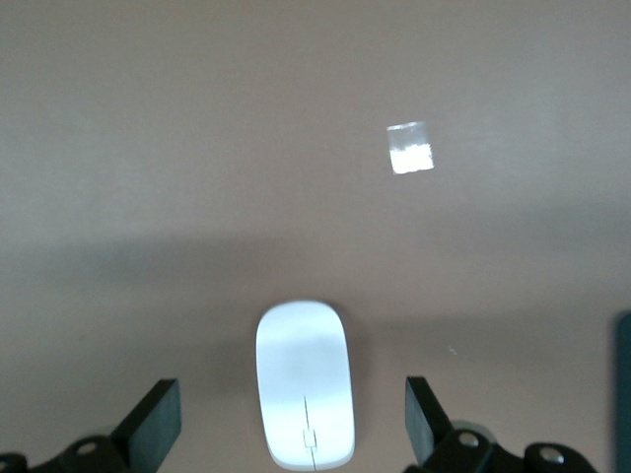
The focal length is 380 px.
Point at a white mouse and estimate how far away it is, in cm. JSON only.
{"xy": [303, 371], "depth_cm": 25.0}
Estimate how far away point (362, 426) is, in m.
0.261
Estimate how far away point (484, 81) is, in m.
0.233
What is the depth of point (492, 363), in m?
0.253
